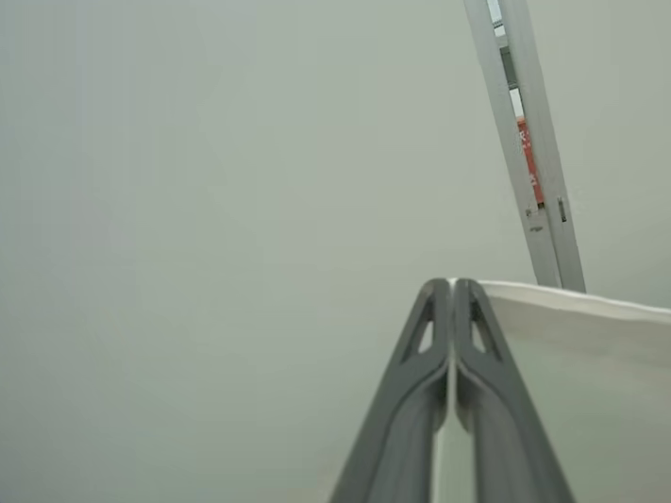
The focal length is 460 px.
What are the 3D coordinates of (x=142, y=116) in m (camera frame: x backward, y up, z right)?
(-0.694, 0.182, -0.255)

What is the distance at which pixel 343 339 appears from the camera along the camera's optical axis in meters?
0.742

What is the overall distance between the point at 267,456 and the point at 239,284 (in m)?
0.304

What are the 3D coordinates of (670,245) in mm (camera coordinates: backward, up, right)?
(-654, 12, 540)

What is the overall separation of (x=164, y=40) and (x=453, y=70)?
385 mm

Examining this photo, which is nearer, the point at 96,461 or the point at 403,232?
the point at 403,232

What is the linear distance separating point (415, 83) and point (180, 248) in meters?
0.414

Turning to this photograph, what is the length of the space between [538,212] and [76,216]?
671mm

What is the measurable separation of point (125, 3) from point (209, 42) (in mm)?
113

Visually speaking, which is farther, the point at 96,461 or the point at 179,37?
the point at 96,461

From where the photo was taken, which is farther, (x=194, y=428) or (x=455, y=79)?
(x=194, y=428)

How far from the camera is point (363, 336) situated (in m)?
0.737

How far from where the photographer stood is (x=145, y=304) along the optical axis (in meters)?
0.756

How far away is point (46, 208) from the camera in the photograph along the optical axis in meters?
0.734

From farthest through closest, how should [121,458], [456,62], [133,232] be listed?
[121,458], [133,232], [456,62]

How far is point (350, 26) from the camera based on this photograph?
640 mm

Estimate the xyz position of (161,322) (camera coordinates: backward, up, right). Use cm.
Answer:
(-76.1, -10.8, -25.6)

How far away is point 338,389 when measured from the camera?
76.3cm

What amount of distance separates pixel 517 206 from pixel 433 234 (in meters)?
0.136

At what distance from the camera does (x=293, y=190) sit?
0.697m

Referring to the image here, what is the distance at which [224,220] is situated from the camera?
71.6 centimetres

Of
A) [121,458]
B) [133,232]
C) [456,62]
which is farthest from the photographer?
[121,458]

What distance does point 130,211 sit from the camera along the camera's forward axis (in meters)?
0.725
